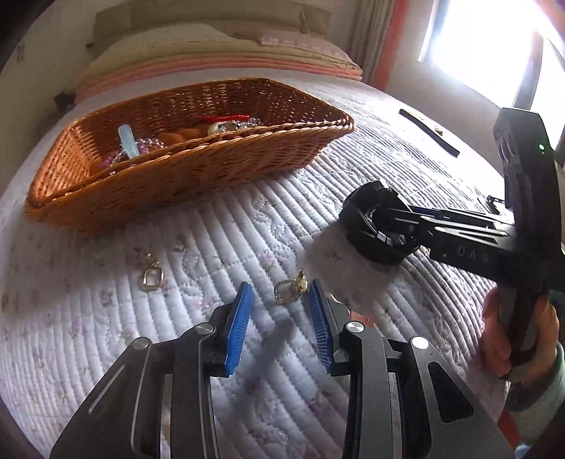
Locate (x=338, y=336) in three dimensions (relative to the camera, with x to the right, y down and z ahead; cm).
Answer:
(2.1, 3.8, 7.2)

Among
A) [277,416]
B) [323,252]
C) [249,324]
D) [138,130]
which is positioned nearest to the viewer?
[277,416]

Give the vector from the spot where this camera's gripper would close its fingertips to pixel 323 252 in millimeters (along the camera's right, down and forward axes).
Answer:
(30, -21, 23)

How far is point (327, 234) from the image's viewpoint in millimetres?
165

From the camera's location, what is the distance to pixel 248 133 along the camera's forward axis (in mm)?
128

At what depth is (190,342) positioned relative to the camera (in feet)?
0.211

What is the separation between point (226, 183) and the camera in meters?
0.176

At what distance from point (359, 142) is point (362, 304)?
26.7 cm

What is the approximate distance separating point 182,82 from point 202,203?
634mm

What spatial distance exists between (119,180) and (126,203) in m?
0.035

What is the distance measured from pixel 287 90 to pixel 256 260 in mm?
218

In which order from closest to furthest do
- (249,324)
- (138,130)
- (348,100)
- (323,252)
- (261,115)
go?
(249,324)
(323,252)
(138,130)
(261,115)
(348,100)

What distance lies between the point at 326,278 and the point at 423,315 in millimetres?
81

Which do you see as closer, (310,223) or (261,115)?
(310,223)

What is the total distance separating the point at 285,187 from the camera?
0.636ft

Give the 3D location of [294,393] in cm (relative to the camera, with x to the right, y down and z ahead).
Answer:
(0.6, 8.2, 9.1)

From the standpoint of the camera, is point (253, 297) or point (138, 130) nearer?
point (253, 297)

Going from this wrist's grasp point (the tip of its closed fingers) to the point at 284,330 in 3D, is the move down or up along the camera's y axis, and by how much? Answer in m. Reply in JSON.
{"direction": "down", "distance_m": 0.020}

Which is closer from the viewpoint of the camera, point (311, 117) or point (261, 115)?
point (311, 117)

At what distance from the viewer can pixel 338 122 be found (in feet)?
0.546

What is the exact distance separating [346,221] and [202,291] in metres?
0.112

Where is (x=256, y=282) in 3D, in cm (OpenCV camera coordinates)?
(-1.6, 3.0, 13.1)

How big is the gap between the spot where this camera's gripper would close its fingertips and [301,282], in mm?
14

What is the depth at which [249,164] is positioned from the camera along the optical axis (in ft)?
0.534

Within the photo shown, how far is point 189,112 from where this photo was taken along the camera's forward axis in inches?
8.86

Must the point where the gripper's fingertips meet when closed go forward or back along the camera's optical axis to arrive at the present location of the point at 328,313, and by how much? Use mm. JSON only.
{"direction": "back", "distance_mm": 46}

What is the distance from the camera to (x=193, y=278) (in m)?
0.125
